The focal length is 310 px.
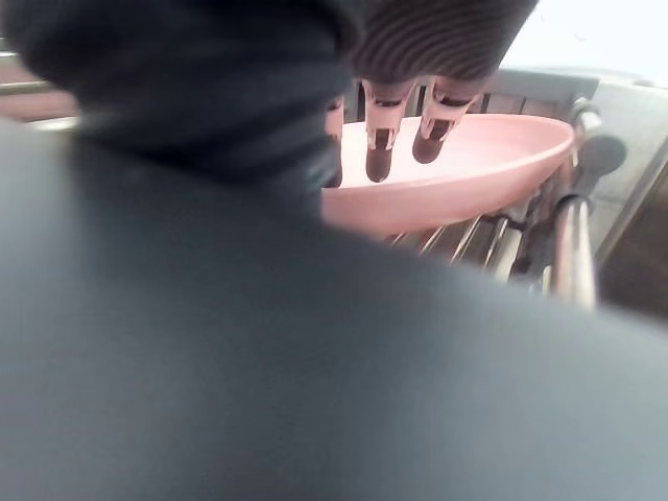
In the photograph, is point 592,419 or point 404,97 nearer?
point 592,419

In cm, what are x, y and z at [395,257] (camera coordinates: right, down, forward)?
(1.2, -0.1, 5.4)

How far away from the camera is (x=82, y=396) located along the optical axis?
0.120ft

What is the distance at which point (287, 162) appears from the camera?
0.197 feet

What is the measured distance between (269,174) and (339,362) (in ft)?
0.122

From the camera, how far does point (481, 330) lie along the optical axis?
0.047 m

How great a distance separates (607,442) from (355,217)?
6.2cm

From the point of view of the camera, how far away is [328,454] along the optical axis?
0.035m

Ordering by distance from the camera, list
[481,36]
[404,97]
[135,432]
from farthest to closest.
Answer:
1. [404,97]
2. [481,36]
3. [135,432]

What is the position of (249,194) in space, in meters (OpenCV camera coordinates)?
(-0.014, -0.013, 0.060)

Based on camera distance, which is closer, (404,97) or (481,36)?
(481,36)

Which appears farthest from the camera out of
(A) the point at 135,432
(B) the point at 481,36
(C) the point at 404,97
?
(C) the point at 404,97

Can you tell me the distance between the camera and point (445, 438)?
3.7 cm

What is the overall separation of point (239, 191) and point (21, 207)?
0.108 ft

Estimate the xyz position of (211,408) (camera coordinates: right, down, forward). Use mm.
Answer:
(-13, 17, 37)

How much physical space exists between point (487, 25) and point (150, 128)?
6.1 cm

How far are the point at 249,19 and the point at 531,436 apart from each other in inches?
2.55

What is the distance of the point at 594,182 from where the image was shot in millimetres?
109

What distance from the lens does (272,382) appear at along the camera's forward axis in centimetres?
3.9

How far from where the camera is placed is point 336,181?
7.8 centimetres

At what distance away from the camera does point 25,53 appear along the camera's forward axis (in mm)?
43

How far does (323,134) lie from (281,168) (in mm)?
11
